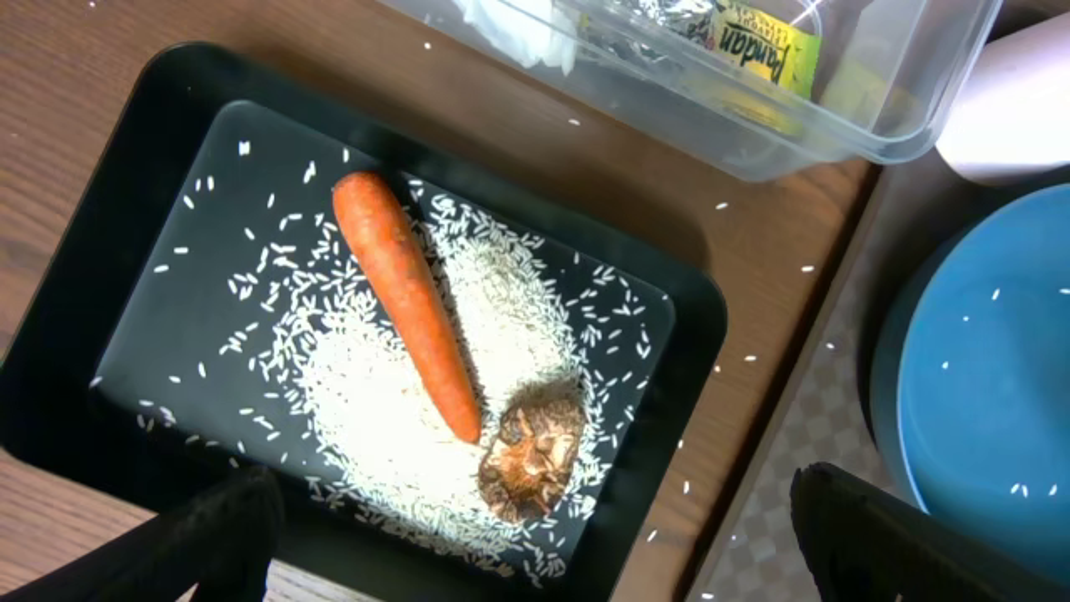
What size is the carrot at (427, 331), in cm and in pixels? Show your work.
Actual size ≈ 13.2 cm
Edge pixels: (350, 176), (479, 435)
Size in the image = sqrt((479 - 350)^2 + (435 - 176)^2) = 289 px
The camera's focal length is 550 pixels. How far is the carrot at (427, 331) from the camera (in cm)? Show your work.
Depth = focal length * actual size / size in the image = 550 * 13.2 / 289 = 25.1 cm
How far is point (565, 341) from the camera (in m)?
0.275
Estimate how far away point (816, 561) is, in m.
0.090
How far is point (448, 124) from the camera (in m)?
0.273
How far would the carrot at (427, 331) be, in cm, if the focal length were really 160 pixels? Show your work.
Depth = focal length * actual size / size in the image = 160 * 13.2 / 289 = 7.3 cm
